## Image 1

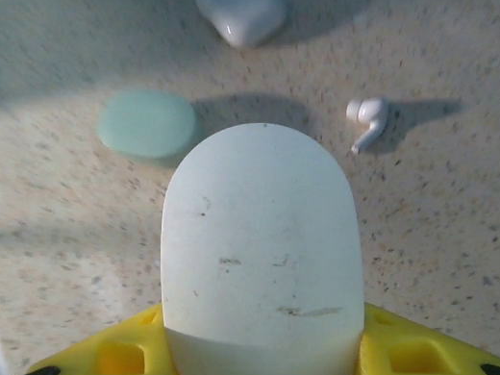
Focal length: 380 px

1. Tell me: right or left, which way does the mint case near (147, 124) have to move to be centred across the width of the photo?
right
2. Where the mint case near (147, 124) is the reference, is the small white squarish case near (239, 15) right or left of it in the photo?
right
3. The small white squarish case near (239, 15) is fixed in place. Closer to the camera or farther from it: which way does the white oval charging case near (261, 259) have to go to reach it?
farther
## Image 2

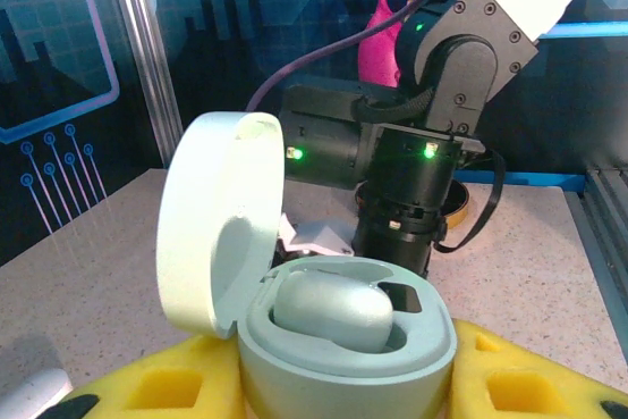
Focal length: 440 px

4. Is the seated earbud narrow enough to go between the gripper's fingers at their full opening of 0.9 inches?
yes
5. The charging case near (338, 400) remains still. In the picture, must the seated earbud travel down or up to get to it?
down
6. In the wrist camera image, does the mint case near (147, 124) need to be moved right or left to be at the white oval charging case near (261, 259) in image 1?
right
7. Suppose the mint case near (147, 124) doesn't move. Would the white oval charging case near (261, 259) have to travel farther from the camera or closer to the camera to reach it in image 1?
farther
